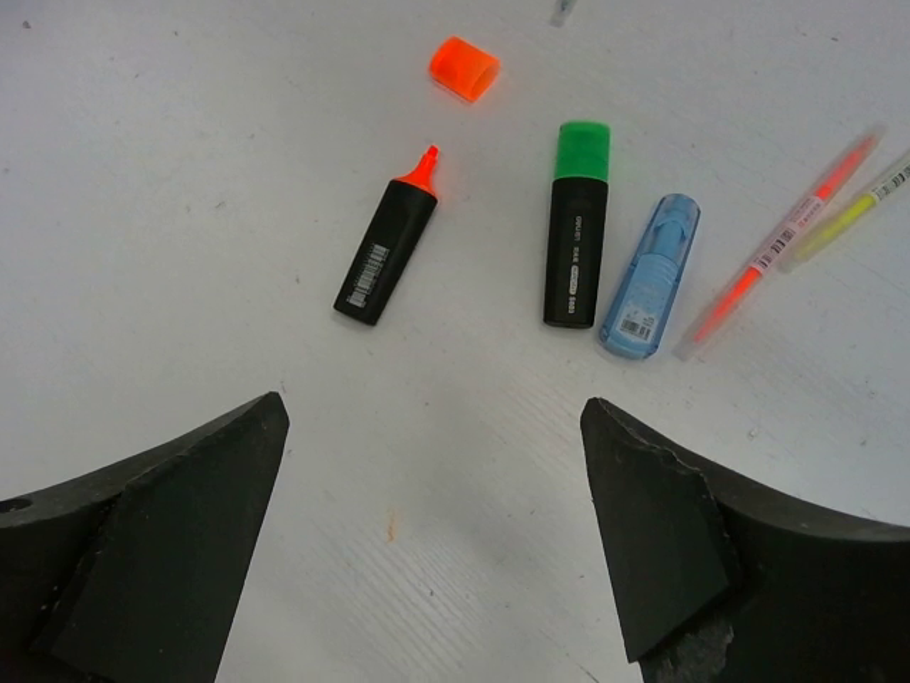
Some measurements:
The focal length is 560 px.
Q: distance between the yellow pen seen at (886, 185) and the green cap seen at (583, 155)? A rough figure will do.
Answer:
about 15 cm
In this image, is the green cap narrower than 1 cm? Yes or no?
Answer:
no
